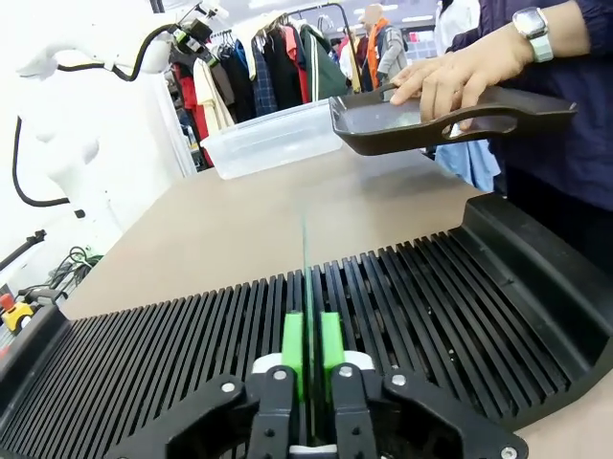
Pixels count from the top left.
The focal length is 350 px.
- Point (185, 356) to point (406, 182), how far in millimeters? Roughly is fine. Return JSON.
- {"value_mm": 370}
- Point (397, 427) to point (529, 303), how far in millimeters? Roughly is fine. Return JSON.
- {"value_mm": 137}
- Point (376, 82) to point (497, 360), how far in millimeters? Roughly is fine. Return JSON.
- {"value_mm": 3323}
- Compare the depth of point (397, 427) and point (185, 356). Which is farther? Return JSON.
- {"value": "point (185, 356)"}
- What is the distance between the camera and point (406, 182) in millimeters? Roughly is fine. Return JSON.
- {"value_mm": 469}
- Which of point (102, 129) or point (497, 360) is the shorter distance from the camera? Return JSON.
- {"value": "point (497, 360)"}
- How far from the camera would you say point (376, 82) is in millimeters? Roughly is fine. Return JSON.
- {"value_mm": 3038}
